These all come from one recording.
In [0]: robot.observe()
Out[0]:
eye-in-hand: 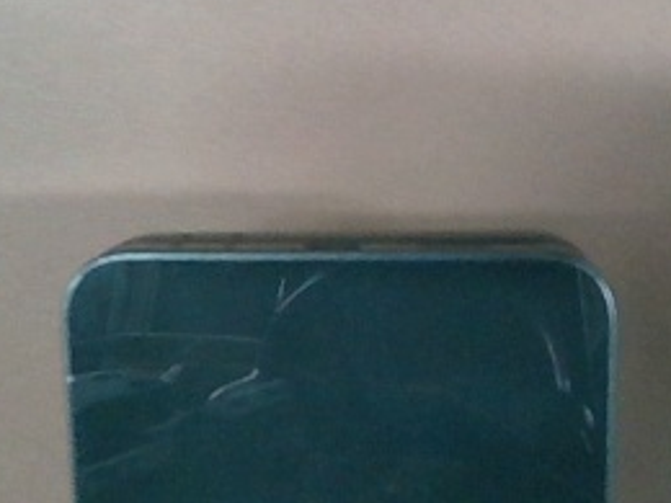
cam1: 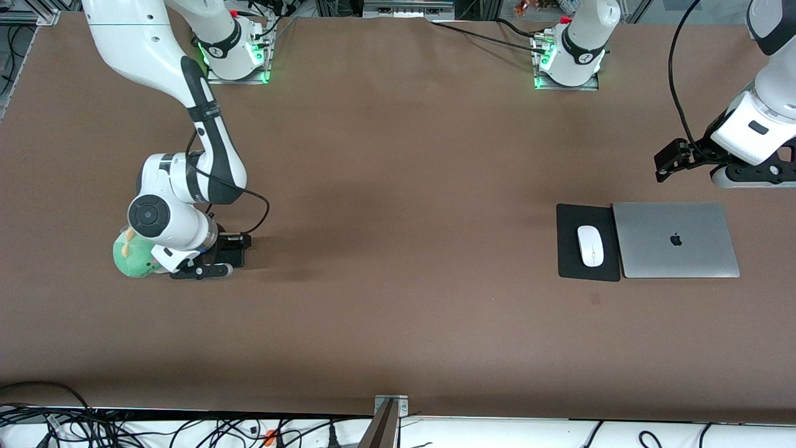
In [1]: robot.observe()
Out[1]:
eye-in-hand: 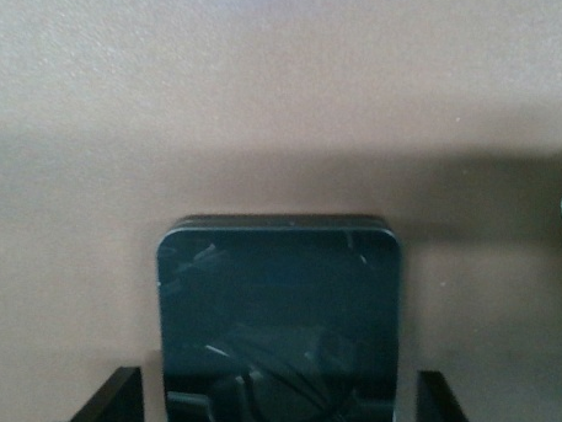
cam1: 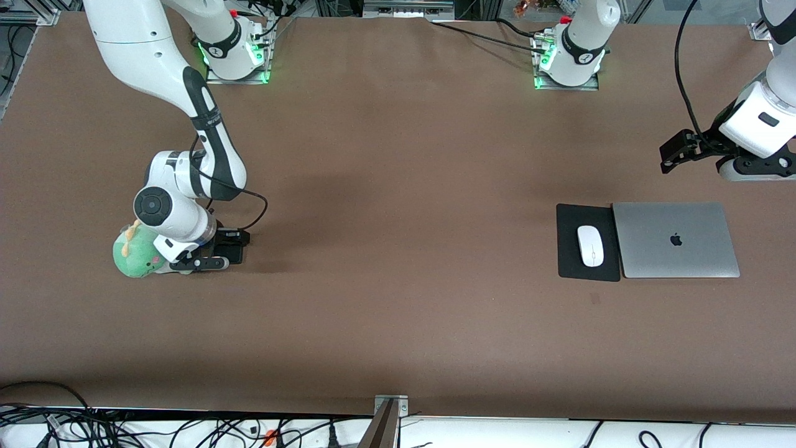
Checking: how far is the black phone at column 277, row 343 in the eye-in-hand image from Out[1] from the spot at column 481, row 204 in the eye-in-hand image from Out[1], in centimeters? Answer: 8 cm.
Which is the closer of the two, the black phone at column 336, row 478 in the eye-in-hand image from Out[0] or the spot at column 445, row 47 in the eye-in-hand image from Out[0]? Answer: The black phone at column 336, row 478 in the eye-in-hand image from Out[0].
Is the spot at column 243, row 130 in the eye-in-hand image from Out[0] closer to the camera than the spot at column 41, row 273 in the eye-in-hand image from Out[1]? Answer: No.
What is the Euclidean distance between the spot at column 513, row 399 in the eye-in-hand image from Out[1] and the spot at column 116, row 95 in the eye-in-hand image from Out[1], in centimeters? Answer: 17 cm.
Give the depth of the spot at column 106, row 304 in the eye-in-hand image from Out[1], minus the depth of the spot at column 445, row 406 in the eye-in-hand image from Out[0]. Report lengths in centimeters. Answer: 3 cm.
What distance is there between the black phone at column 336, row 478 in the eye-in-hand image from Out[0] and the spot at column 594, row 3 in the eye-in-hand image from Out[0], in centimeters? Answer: 10 cm.
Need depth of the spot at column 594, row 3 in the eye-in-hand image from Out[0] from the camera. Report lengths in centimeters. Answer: 18 cm.
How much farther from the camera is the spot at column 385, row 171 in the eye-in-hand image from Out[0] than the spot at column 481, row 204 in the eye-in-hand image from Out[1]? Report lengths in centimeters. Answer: 5 cm.
